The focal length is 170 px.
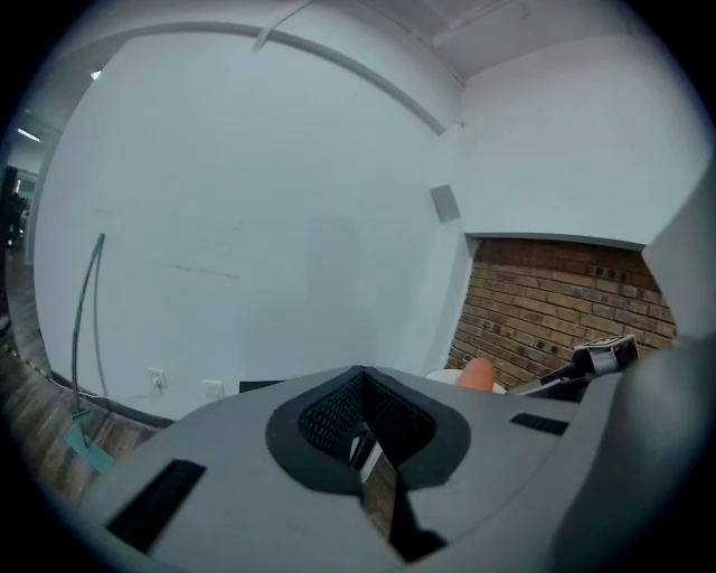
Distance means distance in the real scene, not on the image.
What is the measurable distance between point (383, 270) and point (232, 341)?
751mm

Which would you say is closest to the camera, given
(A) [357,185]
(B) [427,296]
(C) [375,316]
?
(A) [357,185]

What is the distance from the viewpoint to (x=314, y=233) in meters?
0.654

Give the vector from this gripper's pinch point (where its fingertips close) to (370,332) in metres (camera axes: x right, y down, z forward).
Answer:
(0.049, 0.201, 0.767)

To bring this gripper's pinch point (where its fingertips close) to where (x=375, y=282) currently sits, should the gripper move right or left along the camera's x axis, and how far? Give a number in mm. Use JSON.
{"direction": "right", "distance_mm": 67}

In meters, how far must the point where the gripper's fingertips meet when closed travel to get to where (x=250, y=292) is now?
0.630

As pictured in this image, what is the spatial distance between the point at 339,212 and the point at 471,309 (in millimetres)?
963

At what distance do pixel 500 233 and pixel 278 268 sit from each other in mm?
1107

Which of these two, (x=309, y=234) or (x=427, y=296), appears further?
(x=427, y=296)

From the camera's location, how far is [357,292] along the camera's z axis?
2.608ft

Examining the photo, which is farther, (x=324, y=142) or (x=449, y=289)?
(x=449, y=289)

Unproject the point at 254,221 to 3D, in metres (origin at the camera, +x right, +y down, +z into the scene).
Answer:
(-0.387, -0.236, 0.538)

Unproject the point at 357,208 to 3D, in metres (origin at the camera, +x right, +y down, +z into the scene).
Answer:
(-0.012, -0.344, 0.719)

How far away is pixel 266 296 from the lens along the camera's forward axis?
606 millimetres

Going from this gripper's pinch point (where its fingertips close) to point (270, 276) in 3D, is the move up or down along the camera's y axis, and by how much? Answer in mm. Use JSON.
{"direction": "up", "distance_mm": 85}

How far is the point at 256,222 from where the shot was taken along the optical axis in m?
0.542

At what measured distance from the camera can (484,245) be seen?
93.5 centimetres

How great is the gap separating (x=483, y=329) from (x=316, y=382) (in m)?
1.109

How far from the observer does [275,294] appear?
0.622m

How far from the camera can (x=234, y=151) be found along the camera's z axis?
1.443 ft

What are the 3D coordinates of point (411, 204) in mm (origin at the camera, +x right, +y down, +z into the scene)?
(281, -448, 859)

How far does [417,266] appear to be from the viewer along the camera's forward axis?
95.7 cm

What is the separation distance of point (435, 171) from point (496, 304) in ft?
2.912

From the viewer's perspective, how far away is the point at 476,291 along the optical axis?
0.952 meters

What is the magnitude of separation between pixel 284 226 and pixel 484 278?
1125 millimetres

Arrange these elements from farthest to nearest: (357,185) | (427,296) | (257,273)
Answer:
1. (427,296)
2. (357,185)
3. (257,273)
